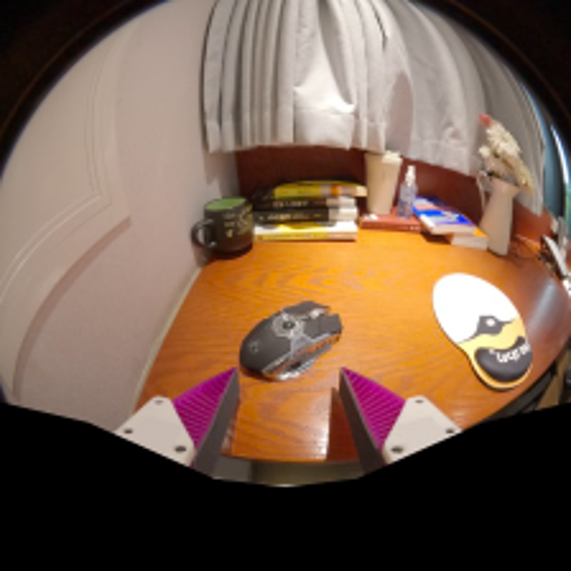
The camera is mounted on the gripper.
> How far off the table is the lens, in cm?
21.3 cm
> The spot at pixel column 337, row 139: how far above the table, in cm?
20.7 cm
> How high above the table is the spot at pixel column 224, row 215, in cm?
9.0 cm
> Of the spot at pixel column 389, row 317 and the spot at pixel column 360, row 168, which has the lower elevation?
the spot at pixel column 389, row 317
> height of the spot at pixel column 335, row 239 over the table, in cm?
0.0 cm
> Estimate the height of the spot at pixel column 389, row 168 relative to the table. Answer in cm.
14.8 cm
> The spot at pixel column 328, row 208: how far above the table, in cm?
5.7 cm
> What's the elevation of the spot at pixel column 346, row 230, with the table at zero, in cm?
2.5 cm
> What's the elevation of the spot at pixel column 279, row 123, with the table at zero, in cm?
23.8 cm
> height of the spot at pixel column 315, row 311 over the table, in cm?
3.1 cm
